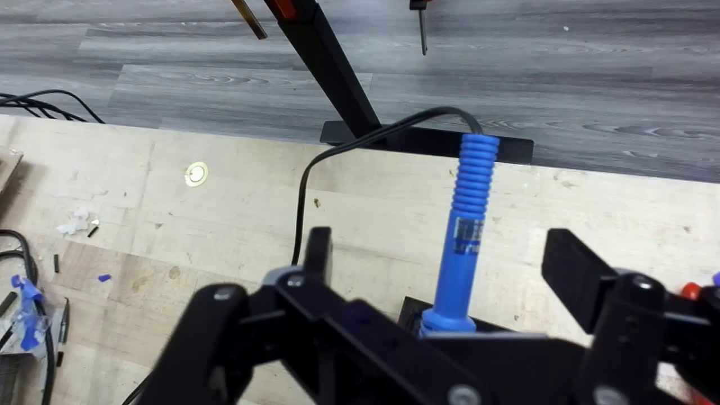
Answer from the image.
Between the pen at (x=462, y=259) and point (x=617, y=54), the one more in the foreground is the pen at (x=462, y=259).
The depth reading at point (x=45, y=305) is 41.8 cm.
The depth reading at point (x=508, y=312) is 30.3 cm.
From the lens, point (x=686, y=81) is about 120.2 cm away.
